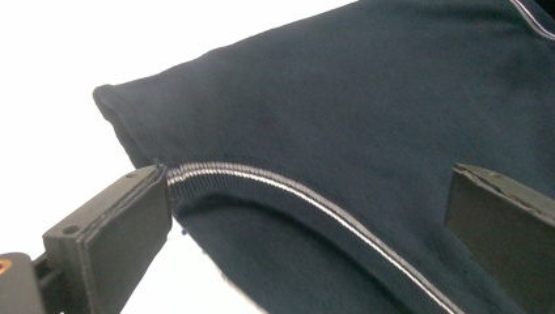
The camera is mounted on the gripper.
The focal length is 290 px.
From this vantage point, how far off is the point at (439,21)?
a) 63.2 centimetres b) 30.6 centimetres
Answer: b)
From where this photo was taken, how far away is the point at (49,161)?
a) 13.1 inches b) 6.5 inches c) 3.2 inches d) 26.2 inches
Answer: b)
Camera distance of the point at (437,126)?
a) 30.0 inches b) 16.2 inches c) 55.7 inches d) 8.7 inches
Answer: d)
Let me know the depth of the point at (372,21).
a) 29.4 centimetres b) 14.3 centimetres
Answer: a)
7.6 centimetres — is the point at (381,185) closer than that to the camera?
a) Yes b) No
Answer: b)
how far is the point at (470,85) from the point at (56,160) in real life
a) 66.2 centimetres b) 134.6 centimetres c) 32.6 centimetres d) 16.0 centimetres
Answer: c)
